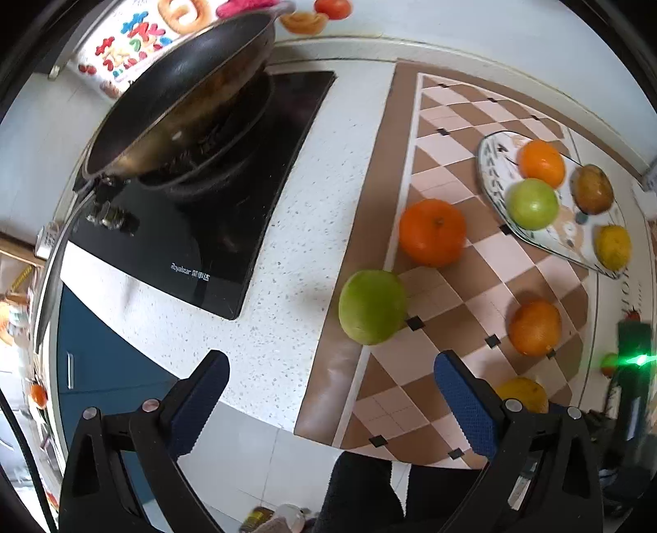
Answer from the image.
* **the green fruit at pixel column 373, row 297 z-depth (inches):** 7.3
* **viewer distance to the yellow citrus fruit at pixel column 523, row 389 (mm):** 149
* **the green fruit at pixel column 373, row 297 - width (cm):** 5.3
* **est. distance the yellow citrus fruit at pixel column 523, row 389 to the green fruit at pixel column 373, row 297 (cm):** 15.7
